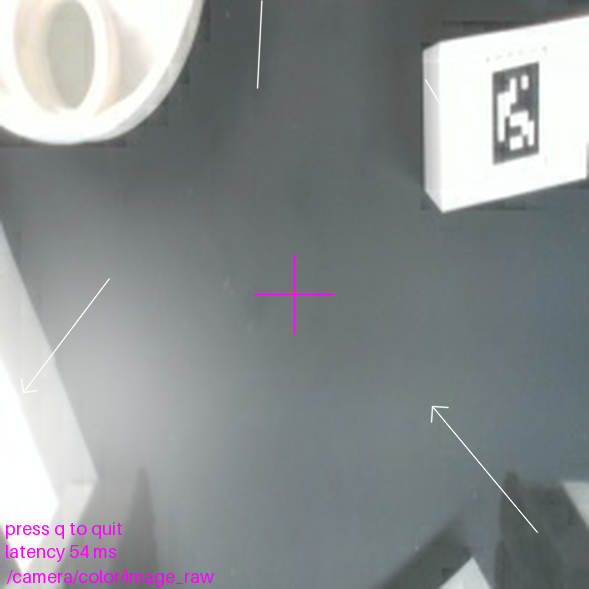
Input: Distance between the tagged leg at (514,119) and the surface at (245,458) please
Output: Approx. 142 millimetres
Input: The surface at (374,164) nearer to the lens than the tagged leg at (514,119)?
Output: No
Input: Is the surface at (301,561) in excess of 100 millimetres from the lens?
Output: Yes
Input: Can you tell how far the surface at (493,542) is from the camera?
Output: Approx. 227 millimetres
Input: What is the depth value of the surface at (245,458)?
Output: Approx. 200 millimetres
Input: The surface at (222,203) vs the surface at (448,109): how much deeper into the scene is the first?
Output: Approx. 26 millimetres
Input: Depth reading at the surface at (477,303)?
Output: Approx. 208 millimetres
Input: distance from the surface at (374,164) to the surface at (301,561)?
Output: Approx. 117 millimetres
